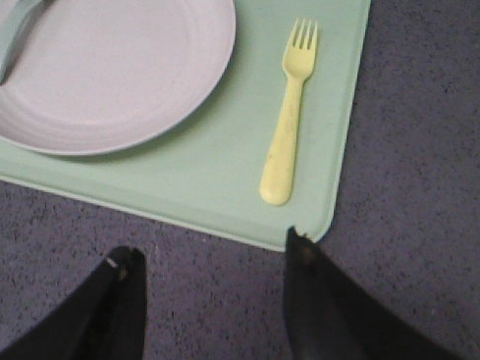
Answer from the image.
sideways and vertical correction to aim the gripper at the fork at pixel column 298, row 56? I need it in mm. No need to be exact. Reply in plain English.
For a straight-on approach to the fork at pixel column 298, row 56, shift the end effector 72 mm right and 2 mm up.

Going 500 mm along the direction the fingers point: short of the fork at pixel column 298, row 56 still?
No.

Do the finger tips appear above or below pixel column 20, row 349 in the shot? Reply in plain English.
In the shot, the finger tips are above pixel column 20, row 349.

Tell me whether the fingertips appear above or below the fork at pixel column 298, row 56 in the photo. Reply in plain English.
The fingertips appear below the fork at pixel column 298, row 56 in the photo.

